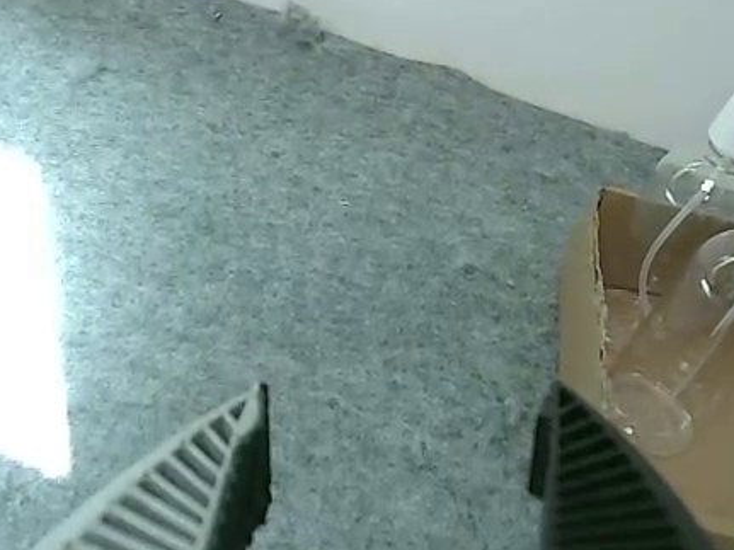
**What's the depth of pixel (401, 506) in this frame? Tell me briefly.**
The distance from the camera to pixel (401, 506) is 11.0 inches.

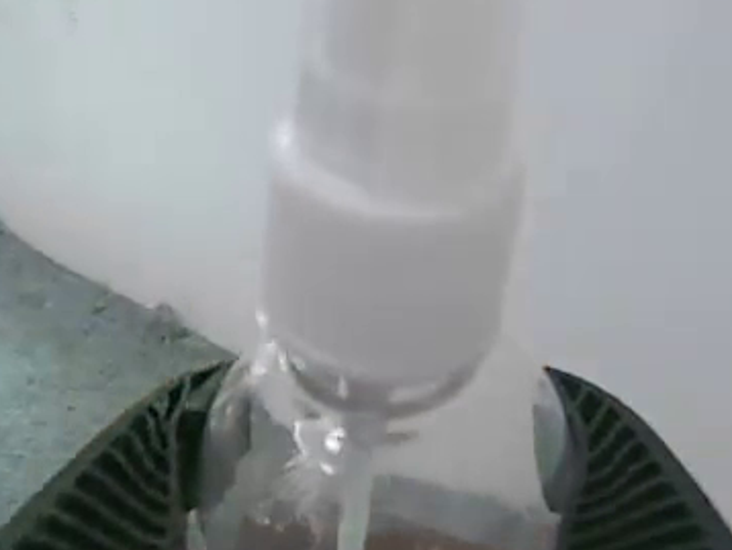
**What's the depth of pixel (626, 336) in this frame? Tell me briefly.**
The distance from the camera to pixel (626, 336) is 20.2 inches.

